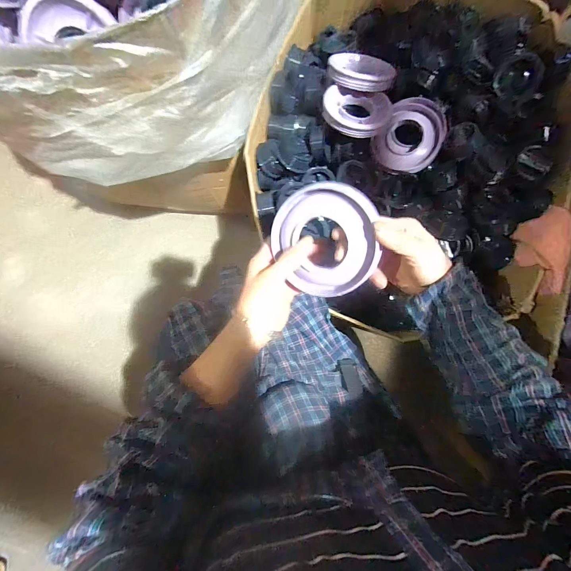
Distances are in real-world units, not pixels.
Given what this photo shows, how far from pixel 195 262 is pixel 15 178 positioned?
582 mm

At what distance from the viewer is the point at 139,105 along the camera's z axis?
0.38m

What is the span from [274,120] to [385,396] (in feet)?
1.77

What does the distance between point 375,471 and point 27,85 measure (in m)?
0.54

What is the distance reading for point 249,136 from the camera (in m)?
0.51

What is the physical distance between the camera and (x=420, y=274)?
31.6cm

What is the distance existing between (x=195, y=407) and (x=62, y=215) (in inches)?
34.49

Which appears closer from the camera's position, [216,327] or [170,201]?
[216,327]

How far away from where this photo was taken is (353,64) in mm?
563

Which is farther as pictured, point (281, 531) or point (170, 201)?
point (170, 201)

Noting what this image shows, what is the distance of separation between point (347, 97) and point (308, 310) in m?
0.41

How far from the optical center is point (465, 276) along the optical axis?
33.3 centimetres

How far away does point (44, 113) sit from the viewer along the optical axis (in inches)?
14.51

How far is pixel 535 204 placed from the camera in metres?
0.53

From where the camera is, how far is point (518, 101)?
546 millimetres

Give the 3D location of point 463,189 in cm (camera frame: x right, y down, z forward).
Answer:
(34.9, -18.9, 57.8)

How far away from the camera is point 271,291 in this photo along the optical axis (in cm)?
34.8

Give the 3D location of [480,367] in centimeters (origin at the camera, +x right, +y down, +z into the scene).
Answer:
(22.2, 9.4, 33.5)

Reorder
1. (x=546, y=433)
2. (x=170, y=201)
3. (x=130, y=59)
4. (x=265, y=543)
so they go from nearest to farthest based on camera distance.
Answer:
(x=265, y=543) < (x=546, y=433) < (x=130, y=59) < (x=170, y=201)

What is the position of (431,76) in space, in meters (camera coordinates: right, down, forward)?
(0.284, -0.406, 0.570)

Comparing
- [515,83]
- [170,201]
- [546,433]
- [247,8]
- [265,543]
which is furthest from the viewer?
[170,201]

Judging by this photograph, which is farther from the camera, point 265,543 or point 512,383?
point 512,383

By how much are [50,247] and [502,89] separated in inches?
46.85
